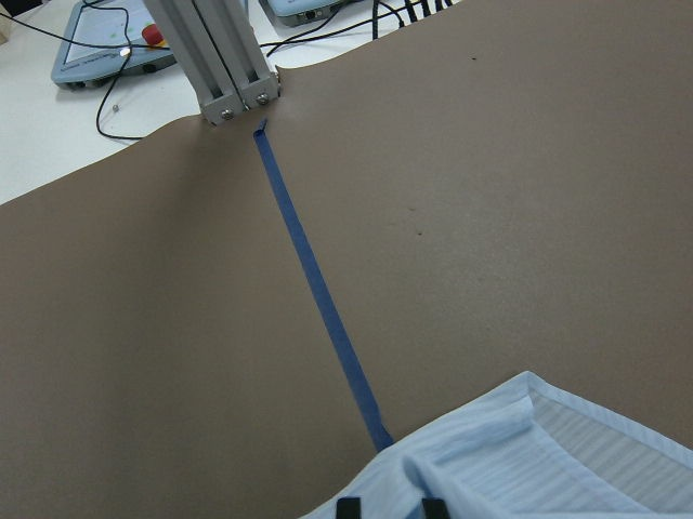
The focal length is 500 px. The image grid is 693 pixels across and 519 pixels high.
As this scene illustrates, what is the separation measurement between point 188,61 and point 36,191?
19.4cm

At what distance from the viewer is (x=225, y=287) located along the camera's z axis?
1.112 ft

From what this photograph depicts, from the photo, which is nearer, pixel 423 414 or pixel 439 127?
pixel 423 414

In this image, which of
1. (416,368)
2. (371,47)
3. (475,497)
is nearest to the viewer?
(475,497)

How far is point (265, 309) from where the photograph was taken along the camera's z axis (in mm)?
321

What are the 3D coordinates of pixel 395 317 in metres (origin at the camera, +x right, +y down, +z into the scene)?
(0.028, 0.035, 0.297)

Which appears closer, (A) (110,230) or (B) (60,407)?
(B) (60,407)

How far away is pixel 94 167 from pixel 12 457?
249 mm

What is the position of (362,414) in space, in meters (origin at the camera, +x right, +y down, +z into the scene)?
(0.008, 0.085, 0.269)

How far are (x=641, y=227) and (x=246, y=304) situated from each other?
24.5cm

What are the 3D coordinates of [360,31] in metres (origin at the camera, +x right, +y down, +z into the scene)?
(0.016, -0.292, 0.645)

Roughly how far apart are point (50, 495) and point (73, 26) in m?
0.76

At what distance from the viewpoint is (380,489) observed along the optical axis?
9.23 inches

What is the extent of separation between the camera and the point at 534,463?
0.774ft

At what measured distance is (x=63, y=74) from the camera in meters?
0.71

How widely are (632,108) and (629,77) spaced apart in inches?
1.28

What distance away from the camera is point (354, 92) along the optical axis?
42.0 centimetres

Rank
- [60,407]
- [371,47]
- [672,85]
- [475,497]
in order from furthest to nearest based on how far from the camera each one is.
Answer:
[371,47] > [672,85] > [60,407] > [475,497]

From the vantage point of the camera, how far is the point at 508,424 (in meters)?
0.25

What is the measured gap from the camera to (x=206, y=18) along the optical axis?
360mm

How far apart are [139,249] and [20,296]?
99 mm

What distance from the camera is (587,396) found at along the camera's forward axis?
0.814 feet

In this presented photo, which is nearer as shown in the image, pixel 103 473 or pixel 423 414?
pixel 423 414
